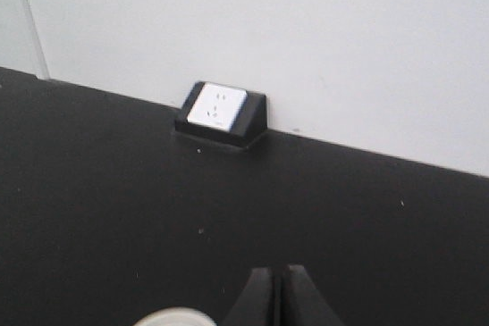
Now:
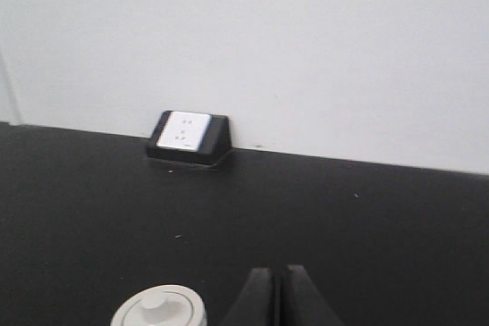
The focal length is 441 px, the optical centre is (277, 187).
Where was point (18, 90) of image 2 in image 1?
[46, 42]
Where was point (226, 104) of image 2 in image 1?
[266, 80]
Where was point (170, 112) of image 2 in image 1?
[203, 83]
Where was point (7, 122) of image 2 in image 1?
[34, 75]
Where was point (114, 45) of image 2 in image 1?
[149, 4]
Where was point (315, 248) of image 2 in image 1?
[350, 264]
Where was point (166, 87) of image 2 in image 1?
[202, 55]
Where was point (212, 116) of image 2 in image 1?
[248, 93]
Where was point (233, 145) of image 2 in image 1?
[269, 126]
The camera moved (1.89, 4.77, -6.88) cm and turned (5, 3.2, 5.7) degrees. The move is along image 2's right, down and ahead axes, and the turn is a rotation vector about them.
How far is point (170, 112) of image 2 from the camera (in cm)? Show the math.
Same point in image 1: (203, 83)
Lens distortion: small
Without the rotation = (203, 83) rotated by (-5, -3.2, -5.7) degrees = (171, 131)
Parallax in y = 131 − 112 = 19 px
Pixels from centre = 131 − 187 = -56 px
Depth = (focal length × move down − pixels from centre × move ahead) ÷ parallax = (441 × 4.77 − (-56) × (-6.88)) ÷ 19 = (2103.57 − 385.28) ÷ 19 = 1718.29 ÷ 19 = 90.4 cm
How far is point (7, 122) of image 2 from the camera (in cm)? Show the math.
Same point in image 1: (34, 75)
Lens distortion: small
Without the rotation = (34, 75) rotated by (-5, -3.2, -5.7) degrees = (-3, 138)
Parallax in y = 138 − 122 = 16 px
Pixels from centre = 138 − 187 = -49 px
Depth = (focal length × move down − pixels from centre × move ahead) ÷ parallax = (441 × 4.77 − (-49) × (-6.88)) ÷ 16 = (2103.57 − 337.12) ÷ 16 = 1766.45 ÷ 16 = 110.4 cm
